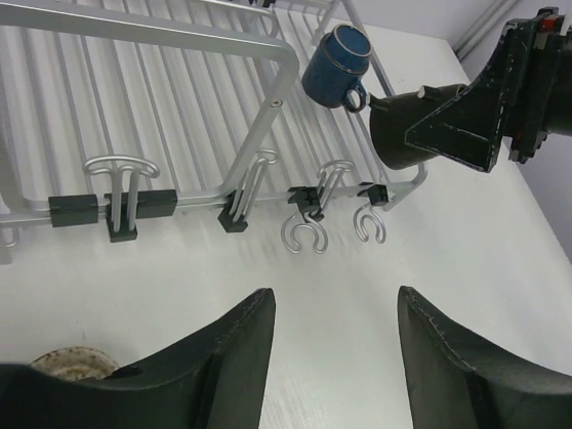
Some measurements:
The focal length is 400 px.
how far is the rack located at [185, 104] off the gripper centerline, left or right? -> It's 175 millimeters left.
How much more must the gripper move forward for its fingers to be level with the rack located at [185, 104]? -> Roughly 340 millimeters ahead of the tips.
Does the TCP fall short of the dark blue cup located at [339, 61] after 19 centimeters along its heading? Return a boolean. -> True
